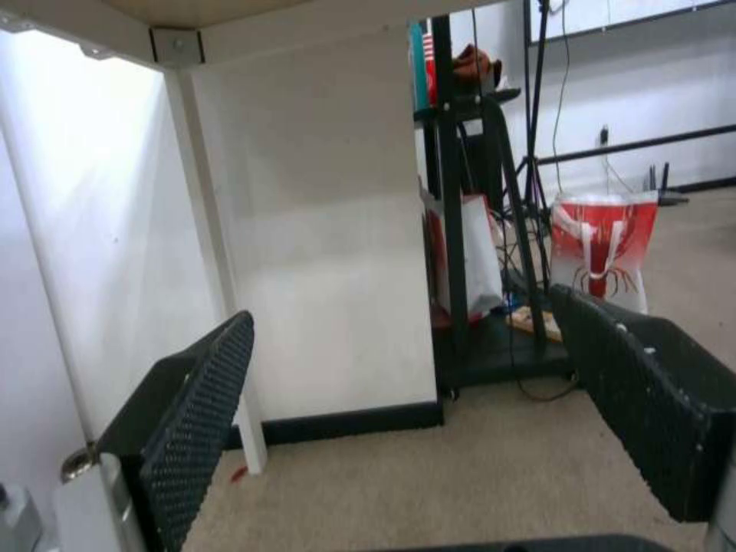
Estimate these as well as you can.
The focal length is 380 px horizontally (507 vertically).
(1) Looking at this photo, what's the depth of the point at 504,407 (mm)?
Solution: 952
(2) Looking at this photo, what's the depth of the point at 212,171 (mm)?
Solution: 843
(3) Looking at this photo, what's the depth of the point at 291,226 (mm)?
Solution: 855
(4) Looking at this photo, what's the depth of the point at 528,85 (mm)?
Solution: 2489
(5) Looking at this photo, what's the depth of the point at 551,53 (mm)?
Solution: 2688
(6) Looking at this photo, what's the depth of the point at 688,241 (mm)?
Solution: 1847
